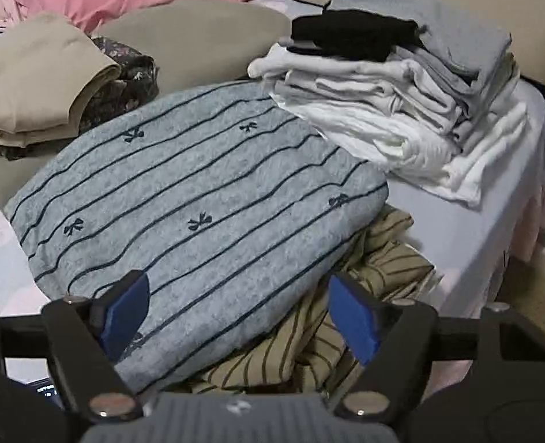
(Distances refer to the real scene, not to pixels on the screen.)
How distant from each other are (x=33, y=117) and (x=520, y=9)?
2.337 feet

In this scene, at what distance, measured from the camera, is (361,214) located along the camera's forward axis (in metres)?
0.32

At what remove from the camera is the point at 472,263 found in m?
0.42

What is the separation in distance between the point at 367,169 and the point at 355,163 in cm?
1.1

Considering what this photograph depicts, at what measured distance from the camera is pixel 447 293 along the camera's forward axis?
389mm

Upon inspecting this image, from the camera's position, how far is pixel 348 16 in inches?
17.74

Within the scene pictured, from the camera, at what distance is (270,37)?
2.016 ft

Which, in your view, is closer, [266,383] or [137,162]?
[266,383]

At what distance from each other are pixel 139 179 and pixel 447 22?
40.0 centimetres

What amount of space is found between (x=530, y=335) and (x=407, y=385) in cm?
3.3

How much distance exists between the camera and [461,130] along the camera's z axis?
0.42 m

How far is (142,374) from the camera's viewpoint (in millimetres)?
252

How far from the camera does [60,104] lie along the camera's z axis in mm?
445

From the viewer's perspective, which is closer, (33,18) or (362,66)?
(362,66)

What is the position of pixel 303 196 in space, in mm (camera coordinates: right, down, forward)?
(24, -19, 333)

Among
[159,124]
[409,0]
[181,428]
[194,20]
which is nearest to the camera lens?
[181,428]

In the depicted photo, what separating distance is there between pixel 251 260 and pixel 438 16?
38.9 cm

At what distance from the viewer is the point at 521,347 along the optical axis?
7.9 centimetres

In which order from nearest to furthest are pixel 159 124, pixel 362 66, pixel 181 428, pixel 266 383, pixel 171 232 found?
pixel 181 428
pixel 266 383
pixel 171 232
pixel 159 124
pixel 362 66

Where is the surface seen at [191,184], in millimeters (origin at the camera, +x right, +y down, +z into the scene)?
(-64, -29, 338)

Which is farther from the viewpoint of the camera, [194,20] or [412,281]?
[194,20]

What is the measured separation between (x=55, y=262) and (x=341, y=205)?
0.22 m

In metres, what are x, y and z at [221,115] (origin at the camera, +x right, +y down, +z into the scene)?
(-0.048, -0.099, 0.394)
